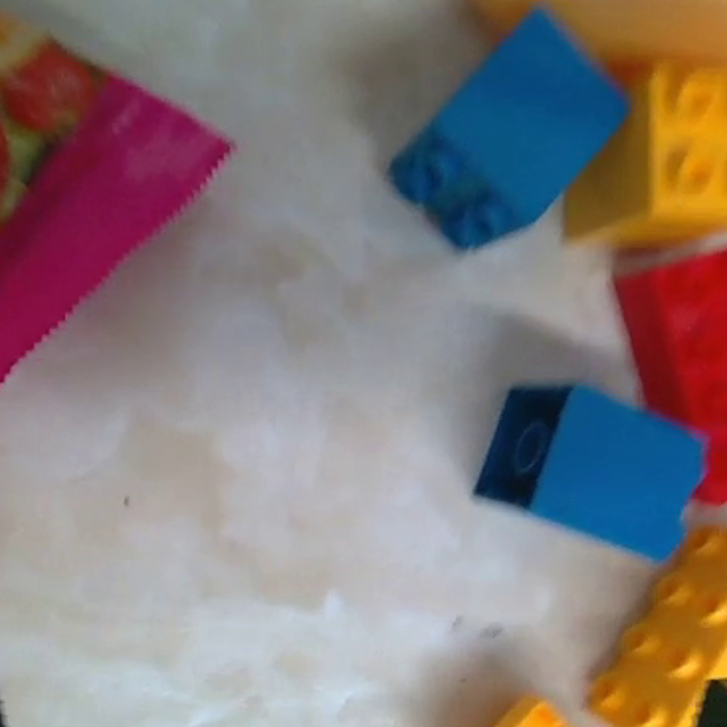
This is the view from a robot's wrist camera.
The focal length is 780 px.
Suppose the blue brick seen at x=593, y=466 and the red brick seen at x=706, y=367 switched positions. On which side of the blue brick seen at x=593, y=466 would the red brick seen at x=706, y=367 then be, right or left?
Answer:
left
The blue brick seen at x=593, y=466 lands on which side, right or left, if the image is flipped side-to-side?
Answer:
left
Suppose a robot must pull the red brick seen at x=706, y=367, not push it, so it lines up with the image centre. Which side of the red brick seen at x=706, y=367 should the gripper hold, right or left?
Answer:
left
